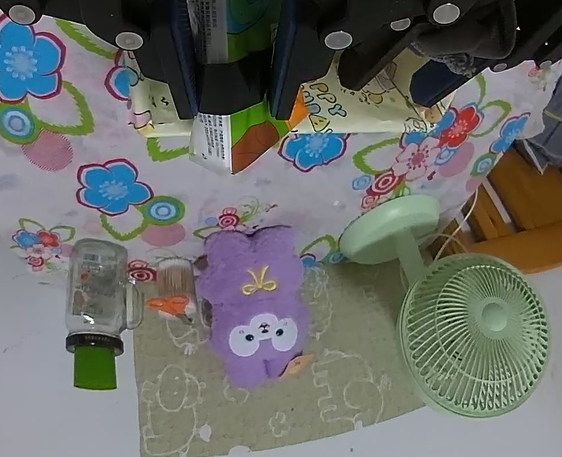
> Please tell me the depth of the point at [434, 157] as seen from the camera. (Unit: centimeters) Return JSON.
{"value_cm": 42.3}
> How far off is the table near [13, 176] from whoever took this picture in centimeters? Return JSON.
{"value_cm": 28.6}
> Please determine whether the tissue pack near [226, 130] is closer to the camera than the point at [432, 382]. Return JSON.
{"value": true}
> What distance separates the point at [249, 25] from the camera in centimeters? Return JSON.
{"value_cm": 9.3}
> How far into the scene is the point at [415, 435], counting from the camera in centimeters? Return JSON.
{"value_cm": 47.6}
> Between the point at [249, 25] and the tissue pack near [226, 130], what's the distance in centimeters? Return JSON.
{"value_cm": 3.4}
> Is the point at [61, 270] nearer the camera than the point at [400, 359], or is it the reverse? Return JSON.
{"value": "point at [61, 270]"}
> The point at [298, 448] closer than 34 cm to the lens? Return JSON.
{"value": false}
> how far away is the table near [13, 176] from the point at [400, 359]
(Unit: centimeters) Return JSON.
{"value_cm": 60.5}
